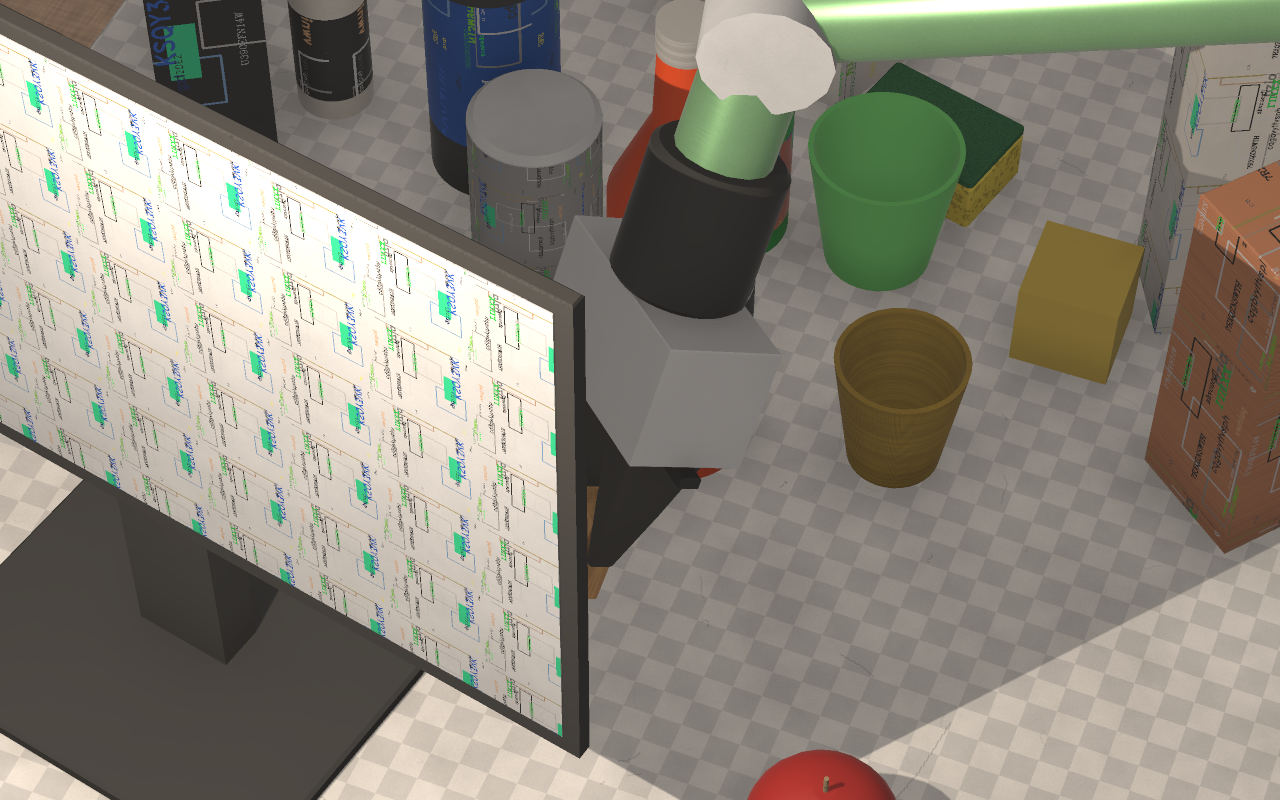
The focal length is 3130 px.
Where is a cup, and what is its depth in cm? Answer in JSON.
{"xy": [884, 167], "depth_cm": 176.8}
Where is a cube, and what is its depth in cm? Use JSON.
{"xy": [1076, 302], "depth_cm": 167.8}
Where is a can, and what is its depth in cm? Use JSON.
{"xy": [533, 164], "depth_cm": 166.9}
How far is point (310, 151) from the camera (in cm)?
182.1
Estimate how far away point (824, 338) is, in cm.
173.3
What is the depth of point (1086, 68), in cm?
186.9
